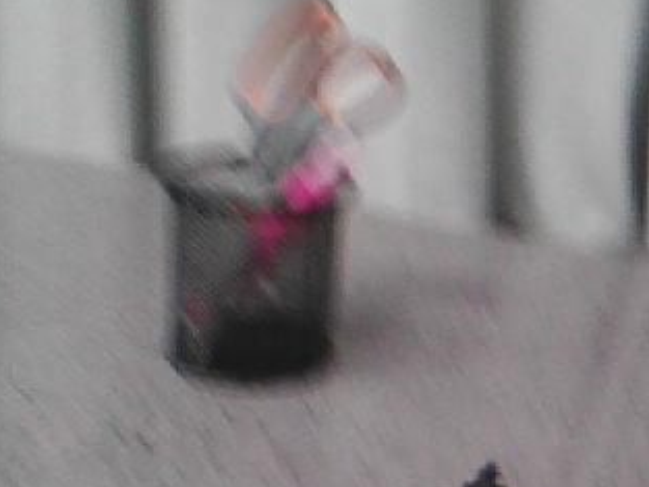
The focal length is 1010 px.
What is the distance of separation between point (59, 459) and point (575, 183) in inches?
17.08

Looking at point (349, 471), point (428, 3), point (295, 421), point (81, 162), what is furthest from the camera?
point (81, 162)

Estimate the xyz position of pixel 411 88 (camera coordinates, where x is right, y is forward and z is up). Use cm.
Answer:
(6.0, 70.1, 10.7)

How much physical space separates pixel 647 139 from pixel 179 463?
0.429 m

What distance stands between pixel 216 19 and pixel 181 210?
305 millimetres

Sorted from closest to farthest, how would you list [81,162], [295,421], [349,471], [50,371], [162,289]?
[349,471]
[295,421]
[50,371]
[162,289]
[81,162]

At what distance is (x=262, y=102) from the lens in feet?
1.703

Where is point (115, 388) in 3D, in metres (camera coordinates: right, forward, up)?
(-0.095, 0.481, -0.067)

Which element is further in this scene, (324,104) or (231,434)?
(324,104)

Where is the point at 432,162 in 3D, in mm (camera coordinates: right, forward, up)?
(76, 716, 57)

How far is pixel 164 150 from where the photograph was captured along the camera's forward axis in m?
0.826

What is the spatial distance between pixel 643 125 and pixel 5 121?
0.513 metres

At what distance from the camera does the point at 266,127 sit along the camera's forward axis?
518 millimetres

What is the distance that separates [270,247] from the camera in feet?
1.551

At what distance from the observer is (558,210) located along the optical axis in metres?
0.736

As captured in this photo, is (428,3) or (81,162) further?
(81,162)

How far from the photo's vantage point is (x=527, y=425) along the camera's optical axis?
0.458 metres

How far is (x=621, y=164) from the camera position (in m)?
0.700

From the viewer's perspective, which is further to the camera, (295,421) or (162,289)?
(162,289)

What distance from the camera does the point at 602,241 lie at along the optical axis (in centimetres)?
72.5

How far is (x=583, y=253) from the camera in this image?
0.671 meters

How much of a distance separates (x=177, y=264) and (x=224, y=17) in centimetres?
30.8

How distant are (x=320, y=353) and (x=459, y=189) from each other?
0.252m
